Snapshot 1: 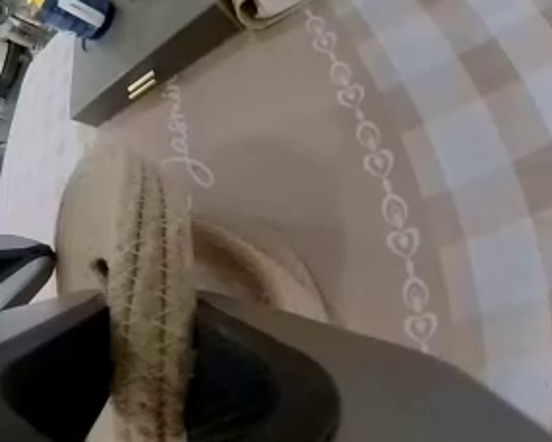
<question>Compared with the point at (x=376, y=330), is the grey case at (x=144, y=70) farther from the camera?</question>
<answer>yep</answer>
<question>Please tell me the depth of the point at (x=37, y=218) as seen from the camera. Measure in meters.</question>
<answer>0.379 m</answer>
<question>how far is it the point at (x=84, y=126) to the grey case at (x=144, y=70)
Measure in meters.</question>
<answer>0.172 m</answer>
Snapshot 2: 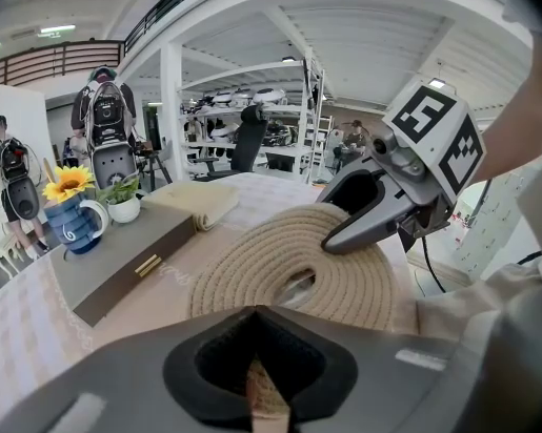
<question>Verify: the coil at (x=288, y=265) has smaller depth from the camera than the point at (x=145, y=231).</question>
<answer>yep</answer>
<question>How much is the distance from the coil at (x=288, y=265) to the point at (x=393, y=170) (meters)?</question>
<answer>0.141 m</answer>
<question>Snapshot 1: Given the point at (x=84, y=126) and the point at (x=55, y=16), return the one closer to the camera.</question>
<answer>the point at (x=55, y=16)</answer>
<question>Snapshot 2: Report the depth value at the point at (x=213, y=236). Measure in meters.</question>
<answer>0.288 m</answer>
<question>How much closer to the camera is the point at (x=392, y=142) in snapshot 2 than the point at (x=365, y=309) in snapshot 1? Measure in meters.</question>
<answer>0.064 m</answer>
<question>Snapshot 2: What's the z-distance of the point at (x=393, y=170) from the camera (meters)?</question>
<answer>0.139 m</answer>
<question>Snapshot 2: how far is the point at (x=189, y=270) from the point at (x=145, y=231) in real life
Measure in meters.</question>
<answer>0.100 m</answer>
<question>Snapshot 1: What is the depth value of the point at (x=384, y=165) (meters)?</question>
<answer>0.192 m</answer>
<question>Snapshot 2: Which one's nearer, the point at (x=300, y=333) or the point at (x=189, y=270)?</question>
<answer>the point at (x=300, y=333)</answer>
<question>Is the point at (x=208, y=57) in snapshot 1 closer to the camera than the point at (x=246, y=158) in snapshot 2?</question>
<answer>yep</answer>
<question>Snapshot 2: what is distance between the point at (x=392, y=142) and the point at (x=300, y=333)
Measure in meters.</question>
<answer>0.175 m</answer>
